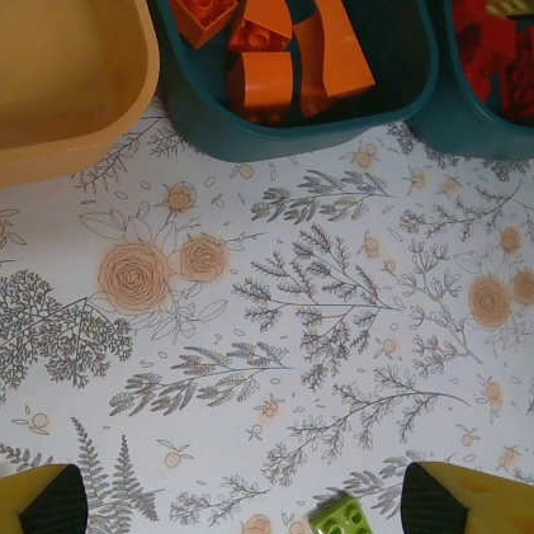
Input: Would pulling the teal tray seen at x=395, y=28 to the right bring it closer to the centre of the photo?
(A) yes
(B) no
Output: B
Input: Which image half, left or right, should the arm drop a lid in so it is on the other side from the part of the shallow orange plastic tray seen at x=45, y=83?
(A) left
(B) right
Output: B
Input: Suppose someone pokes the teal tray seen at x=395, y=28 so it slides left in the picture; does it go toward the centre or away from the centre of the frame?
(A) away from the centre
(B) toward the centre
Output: B
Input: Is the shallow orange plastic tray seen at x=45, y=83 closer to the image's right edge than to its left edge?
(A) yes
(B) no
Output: B
